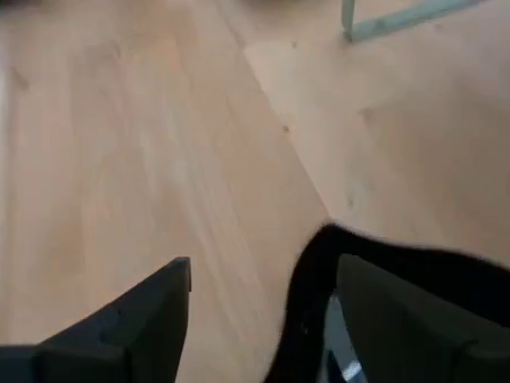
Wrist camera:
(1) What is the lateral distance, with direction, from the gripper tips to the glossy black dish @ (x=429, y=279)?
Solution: 0.08 m right
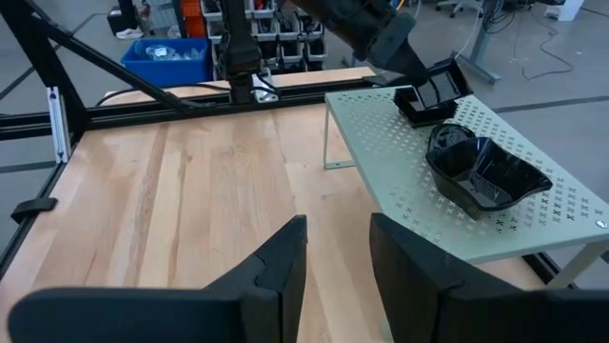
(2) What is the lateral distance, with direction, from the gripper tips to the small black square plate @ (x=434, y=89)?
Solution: 0.15 m right
